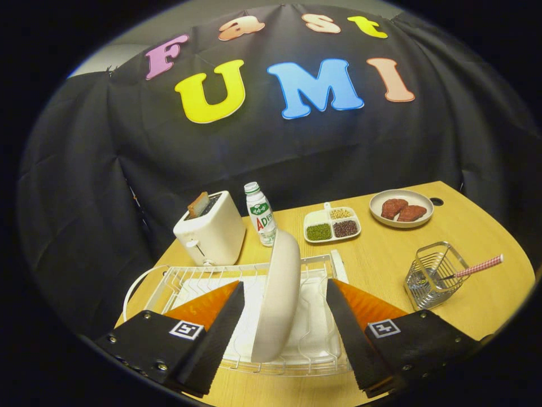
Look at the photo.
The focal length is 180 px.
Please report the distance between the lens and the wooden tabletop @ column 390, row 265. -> 297 millimeters.
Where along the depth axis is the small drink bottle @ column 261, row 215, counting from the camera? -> 444 millimeters.
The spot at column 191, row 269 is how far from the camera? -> 391 millimeters.
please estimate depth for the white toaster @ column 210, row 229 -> 395 millimeters.
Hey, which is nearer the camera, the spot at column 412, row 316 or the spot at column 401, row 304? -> The spot at column 412, row 316.
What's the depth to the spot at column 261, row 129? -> 664 millimeters.
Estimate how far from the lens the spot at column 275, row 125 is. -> 656 millimeters.
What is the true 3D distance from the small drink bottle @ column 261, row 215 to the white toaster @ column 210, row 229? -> 127 millimeters.
